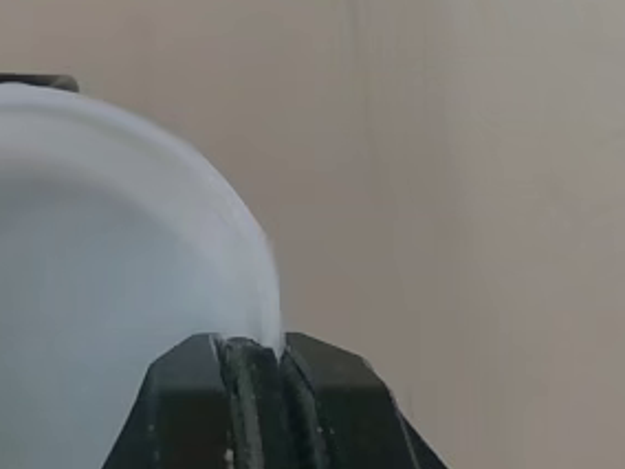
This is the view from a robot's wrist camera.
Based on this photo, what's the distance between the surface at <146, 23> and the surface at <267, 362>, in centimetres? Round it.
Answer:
27cm.
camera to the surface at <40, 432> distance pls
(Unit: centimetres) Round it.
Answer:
10cm.
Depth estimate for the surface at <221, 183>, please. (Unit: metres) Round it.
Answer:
0.11m.
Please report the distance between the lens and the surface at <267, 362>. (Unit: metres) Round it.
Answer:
0.08m.
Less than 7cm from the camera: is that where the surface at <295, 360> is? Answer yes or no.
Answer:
No.
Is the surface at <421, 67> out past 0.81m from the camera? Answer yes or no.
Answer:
No.
